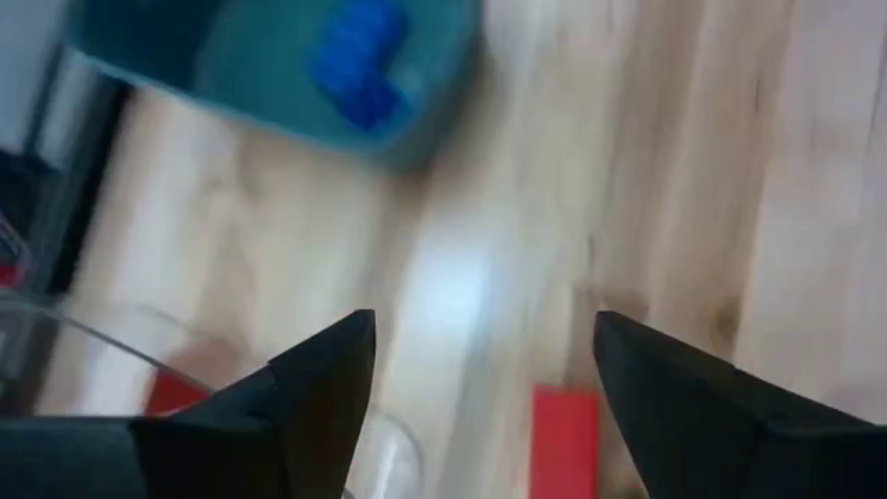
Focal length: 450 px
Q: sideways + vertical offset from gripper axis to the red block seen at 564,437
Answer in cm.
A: It's 4.3 cm to the right and 9.2 cm down.
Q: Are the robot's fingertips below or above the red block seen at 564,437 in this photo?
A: The robot's fingertips appear above the red block seen at 564,437 in the photo.
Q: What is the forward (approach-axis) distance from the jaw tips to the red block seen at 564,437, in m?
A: Looks like 0.066 m.
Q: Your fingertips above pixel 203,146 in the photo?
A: No.
